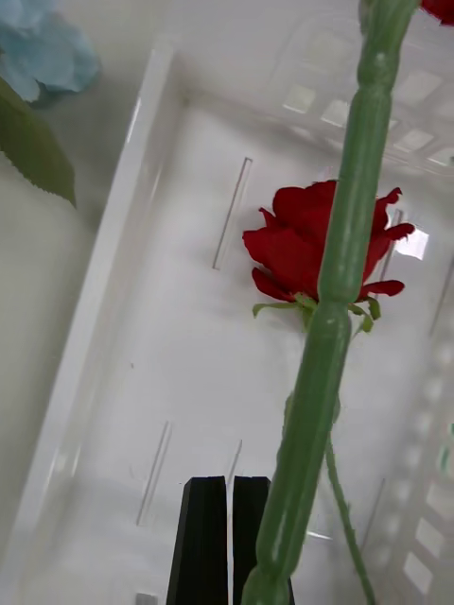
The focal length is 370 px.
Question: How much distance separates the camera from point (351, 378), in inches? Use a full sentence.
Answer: Seen from the camera, point (351, 378) lies at a depth of 9.9 inches.

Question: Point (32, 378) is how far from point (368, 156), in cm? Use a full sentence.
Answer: A straight line from point (368, 156) to point (32, 378) would be 23.5 centimeters long.

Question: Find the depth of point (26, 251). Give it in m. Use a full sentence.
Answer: Seen from the camera, point (26, 251) lies at a depth of 0.231 meters.

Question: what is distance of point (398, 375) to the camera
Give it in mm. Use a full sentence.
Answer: Relative to the camera, point (398, 375) sits at a depth of 254 millimeters.

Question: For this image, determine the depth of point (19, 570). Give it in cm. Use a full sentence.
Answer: The depth of point (19, 570) is 20.7 centimeters.

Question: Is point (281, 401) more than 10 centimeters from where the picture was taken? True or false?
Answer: True.

